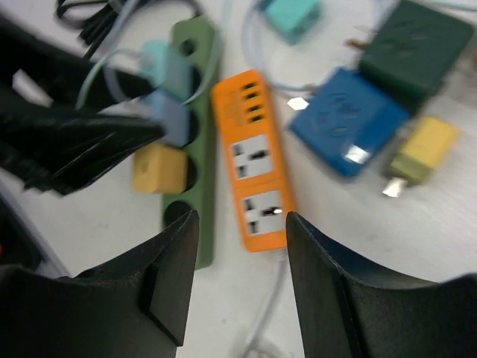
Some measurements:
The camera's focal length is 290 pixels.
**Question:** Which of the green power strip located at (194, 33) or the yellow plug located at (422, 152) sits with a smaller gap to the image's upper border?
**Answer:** the green power strip

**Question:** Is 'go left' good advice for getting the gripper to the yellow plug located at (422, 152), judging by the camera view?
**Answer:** no

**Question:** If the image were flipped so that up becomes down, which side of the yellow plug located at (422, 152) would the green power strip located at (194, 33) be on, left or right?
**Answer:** left

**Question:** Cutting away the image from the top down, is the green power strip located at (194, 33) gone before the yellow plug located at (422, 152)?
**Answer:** yes

